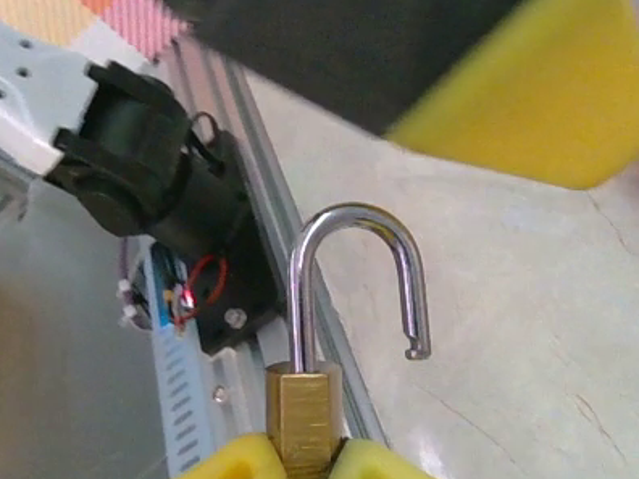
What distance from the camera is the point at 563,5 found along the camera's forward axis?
0.07 m

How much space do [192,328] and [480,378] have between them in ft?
0.72

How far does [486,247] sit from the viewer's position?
1.128 feet

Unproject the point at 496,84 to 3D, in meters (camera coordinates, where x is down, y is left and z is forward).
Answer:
(-0.020, -0.023, 0.082)

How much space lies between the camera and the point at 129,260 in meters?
0.53

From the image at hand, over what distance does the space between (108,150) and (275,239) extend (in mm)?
130

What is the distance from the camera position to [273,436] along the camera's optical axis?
0.09 meters

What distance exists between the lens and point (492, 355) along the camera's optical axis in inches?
12.34

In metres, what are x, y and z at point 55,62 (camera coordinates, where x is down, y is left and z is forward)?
(-0.101, 0.150, 0.355)

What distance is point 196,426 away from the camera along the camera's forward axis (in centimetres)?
40.4

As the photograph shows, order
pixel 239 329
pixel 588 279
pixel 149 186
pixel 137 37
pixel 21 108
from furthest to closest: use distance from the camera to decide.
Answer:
pixel 137 37 > pixel 239 329 > pixel 149 186 > pixel 21 108 > pixel 588 279

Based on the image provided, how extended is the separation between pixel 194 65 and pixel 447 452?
47.3 cm

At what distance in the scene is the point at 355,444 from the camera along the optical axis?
0.290 ft

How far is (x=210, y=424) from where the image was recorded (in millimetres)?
398

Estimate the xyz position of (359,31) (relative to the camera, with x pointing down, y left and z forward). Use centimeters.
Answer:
(-2.8, -0.5, 8.5)

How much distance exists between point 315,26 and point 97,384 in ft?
1.50

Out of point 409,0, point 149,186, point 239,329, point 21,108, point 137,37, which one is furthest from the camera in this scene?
point 137,37

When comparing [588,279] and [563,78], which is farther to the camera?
[588,279]

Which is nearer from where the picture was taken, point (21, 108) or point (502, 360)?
point (502, 360)

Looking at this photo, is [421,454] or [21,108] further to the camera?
[21,108]

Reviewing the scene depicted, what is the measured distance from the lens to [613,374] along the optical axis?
10.93 inches

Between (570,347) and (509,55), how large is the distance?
244 mm

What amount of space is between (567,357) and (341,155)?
0.21 meters
